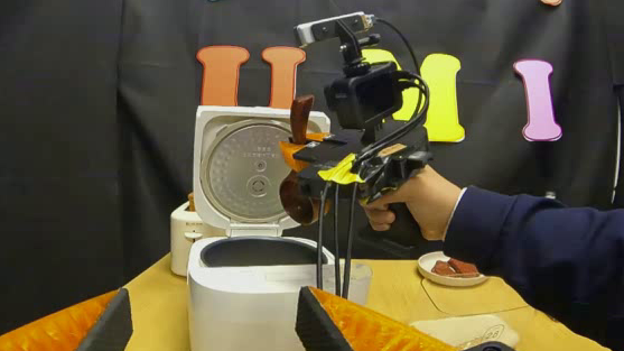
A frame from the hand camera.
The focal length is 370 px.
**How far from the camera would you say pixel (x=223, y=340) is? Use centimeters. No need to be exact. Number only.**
37

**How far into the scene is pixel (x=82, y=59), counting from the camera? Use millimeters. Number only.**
752

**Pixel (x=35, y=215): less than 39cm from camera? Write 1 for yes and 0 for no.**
0

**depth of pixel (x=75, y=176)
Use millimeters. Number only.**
784

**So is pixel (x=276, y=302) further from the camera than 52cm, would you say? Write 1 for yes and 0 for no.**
0

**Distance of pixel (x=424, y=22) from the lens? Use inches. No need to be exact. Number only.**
39

